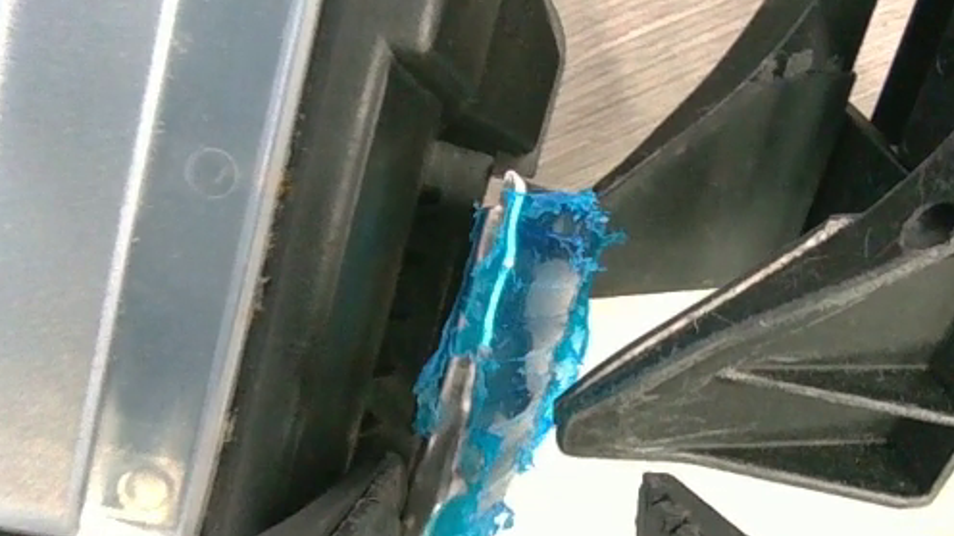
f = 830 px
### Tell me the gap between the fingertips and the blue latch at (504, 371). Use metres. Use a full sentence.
The gap from the gripper tips to the blue latch at (504, 371) is around 0.023 metres.

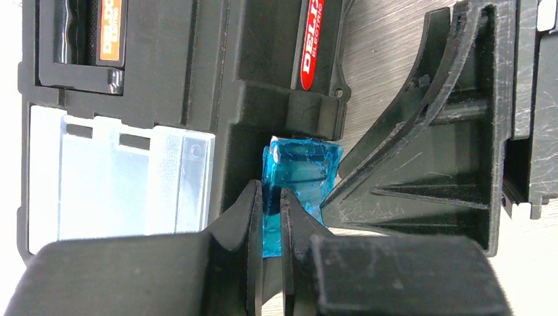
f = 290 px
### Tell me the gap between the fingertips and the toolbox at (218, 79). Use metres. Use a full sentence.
The gap from the gripper tips to the toolbox at (218, 79) is around 0.063 metres.

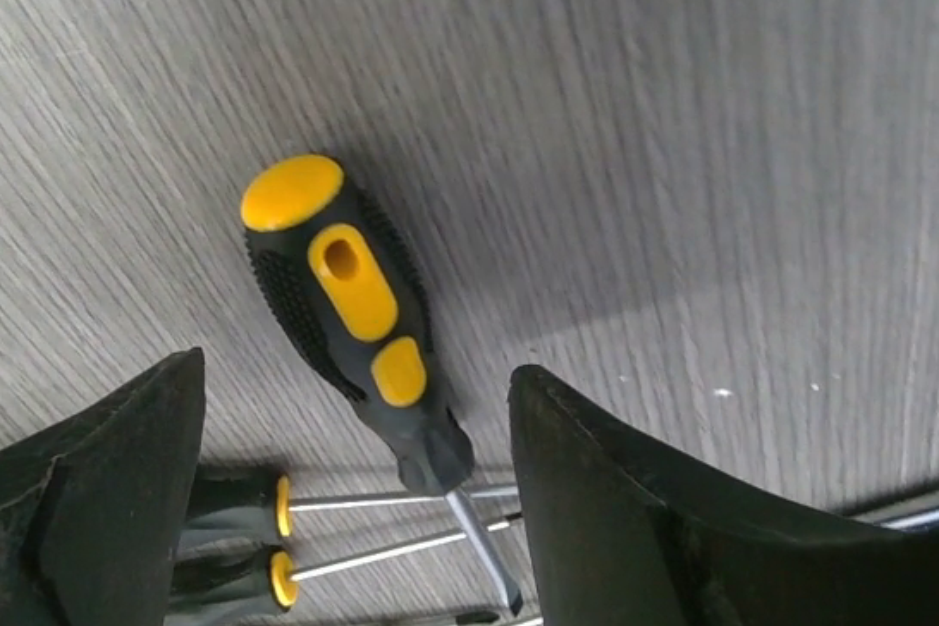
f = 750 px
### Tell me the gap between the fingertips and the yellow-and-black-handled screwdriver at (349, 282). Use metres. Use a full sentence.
The gap from the gripper tips to the yellow-and-black-handled screwdriver at (349, 282) is around 0.033 metres.

